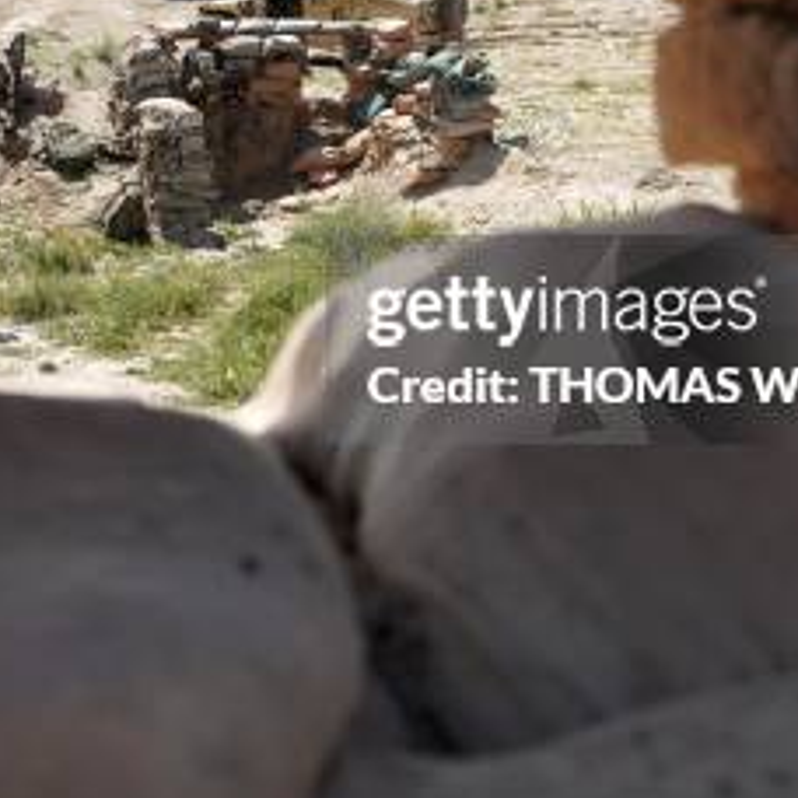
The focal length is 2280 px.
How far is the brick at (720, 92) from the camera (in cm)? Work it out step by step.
Edge pixels: (718, 15), (718, 167)
Physical size ≈ 28.0 cm
Apparent size = 167 − 15 = 152 px
Depth = focal length × physical size ÷ apparent size = 2280 × 28.0 ÷ 152 = 420.0 cm
